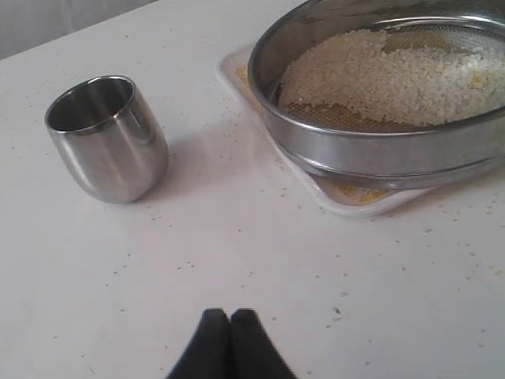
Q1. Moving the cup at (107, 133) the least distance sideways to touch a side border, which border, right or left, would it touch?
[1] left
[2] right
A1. 1

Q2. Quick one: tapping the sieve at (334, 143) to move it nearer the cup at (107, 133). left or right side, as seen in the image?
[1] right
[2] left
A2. 1

